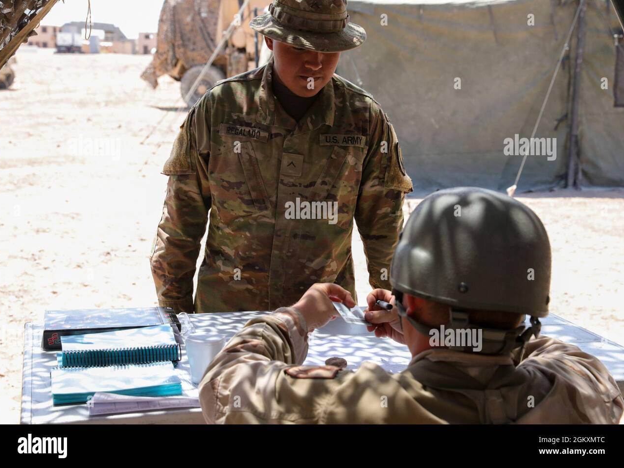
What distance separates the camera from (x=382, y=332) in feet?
7.31

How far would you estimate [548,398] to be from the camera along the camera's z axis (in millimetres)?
1498

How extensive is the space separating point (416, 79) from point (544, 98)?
178 cm

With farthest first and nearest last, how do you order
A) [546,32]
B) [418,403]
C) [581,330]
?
1. [546,32]
2. [581,330]
3. [418,403]

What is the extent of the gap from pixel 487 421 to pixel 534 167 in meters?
9.68

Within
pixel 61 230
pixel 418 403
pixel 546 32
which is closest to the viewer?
pixel 418 403

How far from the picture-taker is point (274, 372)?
1.54 m

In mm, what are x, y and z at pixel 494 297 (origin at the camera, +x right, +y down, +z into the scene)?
(355, 124, 1473)

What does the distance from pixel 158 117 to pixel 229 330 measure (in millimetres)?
15568

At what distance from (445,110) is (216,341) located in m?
8.63

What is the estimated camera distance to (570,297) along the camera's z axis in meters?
6.31

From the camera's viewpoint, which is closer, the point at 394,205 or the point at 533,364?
the point at 533,364

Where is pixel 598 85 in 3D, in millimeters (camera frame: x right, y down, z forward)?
(3855, -1997, 10183)

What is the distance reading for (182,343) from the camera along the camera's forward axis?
7.89ft

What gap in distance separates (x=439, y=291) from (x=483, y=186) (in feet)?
30.7

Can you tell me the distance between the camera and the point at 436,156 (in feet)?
34.1

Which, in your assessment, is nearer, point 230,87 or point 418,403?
point 418,403

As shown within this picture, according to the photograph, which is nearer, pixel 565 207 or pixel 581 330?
pixel 581 330

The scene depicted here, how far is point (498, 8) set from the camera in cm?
992

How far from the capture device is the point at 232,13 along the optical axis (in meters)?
17.3

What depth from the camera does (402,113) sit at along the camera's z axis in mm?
10243

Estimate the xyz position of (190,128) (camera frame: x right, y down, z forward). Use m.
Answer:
(-0.49, -0.43, 3.05)

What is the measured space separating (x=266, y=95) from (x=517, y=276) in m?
1.76
